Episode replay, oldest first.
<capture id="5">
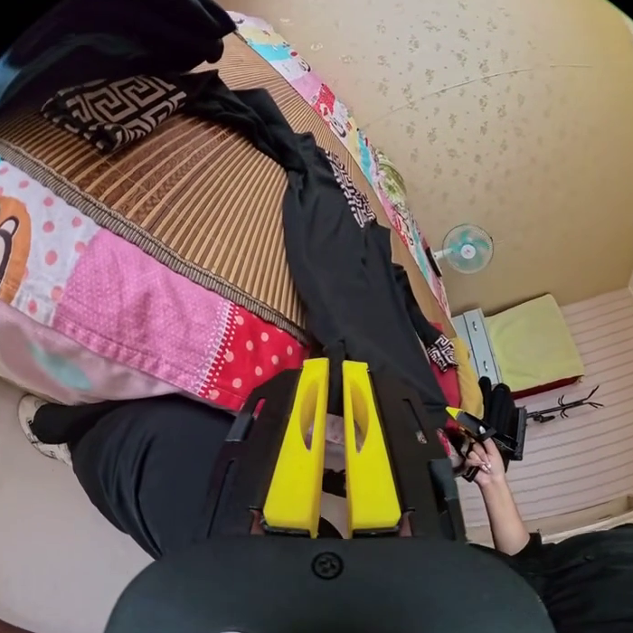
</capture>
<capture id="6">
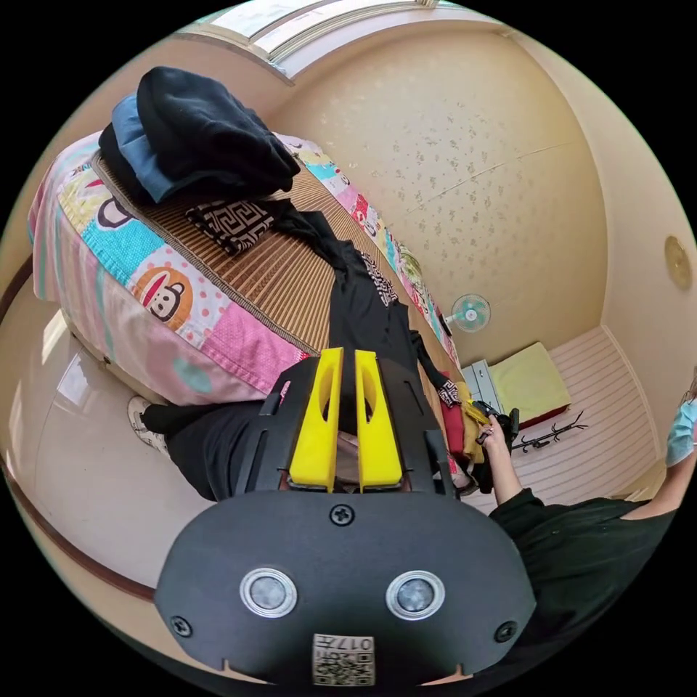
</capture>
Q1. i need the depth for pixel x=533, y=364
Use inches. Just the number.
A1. 83.0

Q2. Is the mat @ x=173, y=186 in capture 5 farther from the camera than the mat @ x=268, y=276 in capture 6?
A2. no

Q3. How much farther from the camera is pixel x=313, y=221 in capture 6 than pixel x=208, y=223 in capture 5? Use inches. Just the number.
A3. 8.6

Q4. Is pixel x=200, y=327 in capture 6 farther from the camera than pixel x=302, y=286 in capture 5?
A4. no

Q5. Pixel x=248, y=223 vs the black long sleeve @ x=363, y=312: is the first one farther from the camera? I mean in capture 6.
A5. no

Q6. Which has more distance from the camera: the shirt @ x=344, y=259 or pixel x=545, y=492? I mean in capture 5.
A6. pixel x=545, y=492

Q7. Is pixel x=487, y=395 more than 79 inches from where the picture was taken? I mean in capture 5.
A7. no

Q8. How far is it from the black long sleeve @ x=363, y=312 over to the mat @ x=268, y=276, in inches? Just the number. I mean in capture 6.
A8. 10.4

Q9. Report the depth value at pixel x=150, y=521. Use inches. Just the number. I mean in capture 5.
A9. 5.8

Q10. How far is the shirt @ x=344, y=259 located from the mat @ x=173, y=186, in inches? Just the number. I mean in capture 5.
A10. 11.1

